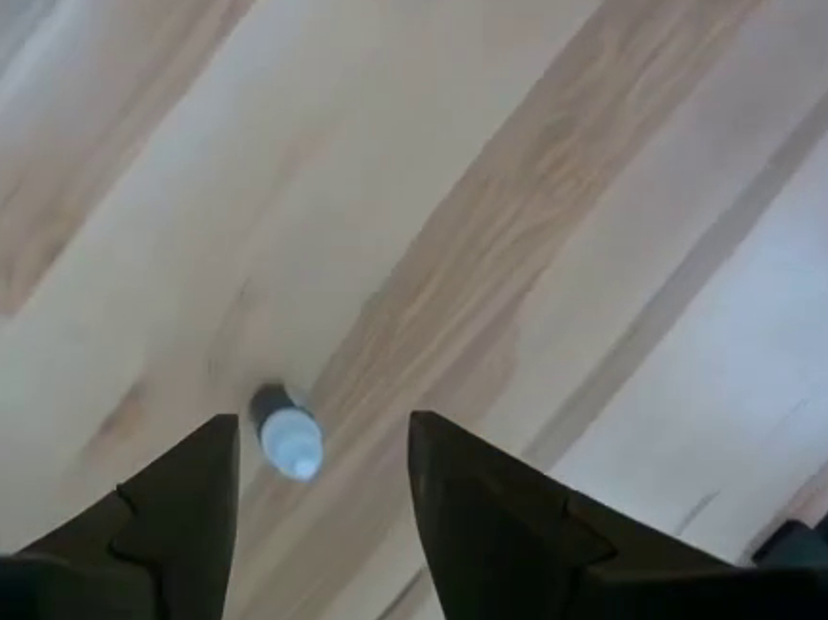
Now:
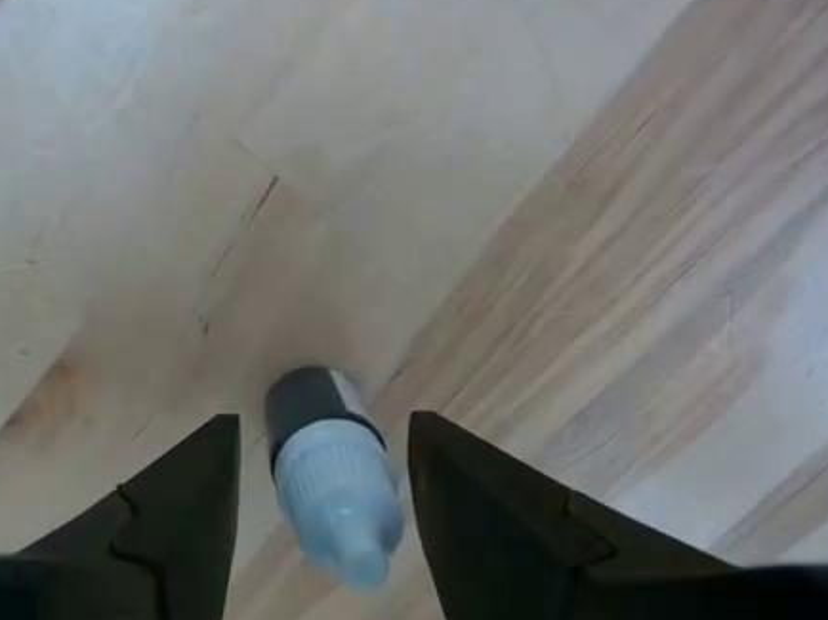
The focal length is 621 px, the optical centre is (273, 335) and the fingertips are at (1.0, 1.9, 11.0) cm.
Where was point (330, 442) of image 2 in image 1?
[287, 421]
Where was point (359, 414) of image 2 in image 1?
[300, 407]
